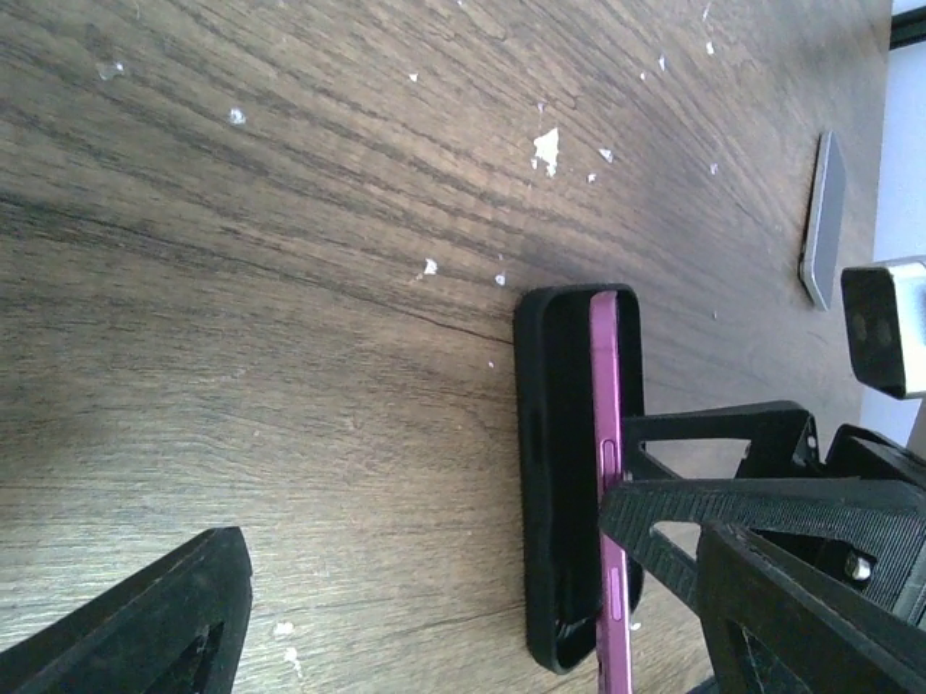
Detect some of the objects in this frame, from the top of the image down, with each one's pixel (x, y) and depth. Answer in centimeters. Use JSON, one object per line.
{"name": "gray rectangular device", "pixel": [818, 262], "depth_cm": 45.9}
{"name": "black rectangular tray", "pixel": [560, 503], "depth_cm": 21.3}

